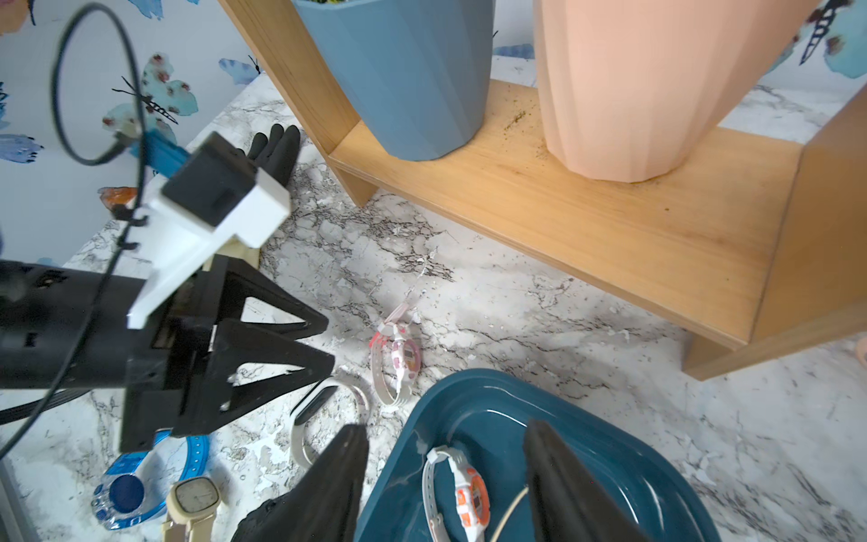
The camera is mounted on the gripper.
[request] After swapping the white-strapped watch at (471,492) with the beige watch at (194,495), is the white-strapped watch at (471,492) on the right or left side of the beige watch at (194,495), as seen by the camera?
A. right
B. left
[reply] B.
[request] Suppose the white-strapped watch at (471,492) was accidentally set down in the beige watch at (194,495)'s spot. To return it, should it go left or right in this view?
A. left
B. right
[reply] B.
